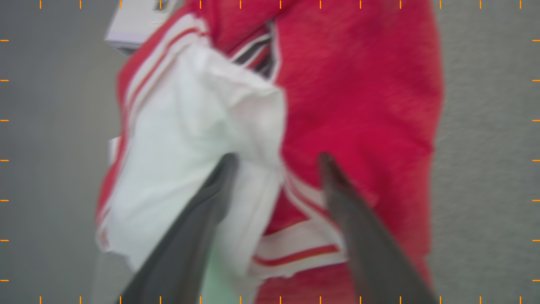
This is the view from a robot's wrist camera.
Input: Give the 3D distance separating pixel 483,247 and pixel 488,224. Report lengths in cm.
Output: 1.3 cm
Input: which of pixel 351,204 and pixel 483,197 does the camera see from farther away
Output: pixel 483,197
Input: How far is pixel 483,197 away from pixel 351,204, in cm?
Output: 9.6 cm
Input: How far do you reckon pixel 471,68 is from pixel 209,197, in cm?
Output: 17.0 cm
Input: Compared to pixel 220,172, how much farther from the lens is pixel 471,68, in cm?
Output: 3.6 cm
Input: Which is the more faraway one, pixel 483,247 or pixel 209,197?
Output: pixel 483,247
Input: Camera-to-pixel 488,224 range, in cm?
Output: 10.5 cm
